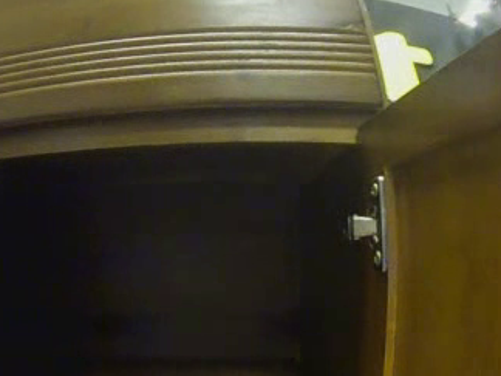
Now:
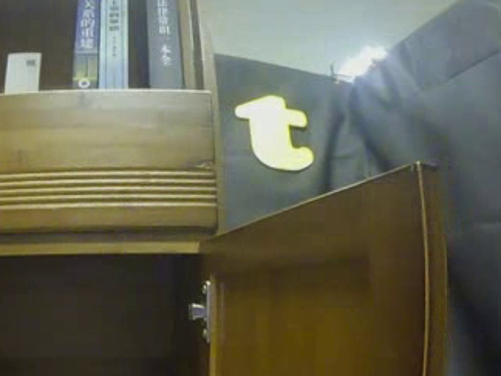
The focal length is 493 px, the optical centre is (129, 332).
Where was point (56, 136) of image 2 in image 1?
out of view
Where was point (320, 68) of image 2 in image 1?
[438, 8]
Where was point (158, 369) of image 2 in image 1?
[290, 328]
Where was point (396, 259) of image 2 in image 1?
moved
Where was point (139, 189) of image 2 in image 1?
[261, 54]
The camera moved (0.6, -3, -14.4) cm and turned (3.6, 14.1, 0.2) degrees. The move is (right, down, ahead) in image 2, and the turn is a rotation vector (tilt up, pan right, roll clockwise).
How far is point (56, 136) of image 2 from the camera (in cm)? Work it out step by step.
Match in image 1: out of view, so can't triangulate
Depth by eye: about 39.8 cm
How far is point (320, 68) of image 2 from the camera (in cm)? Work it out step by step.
Match in image 1: (438, 8)
Lens distortion: too large to triangulate
Depth by eye: about 129.9 cm
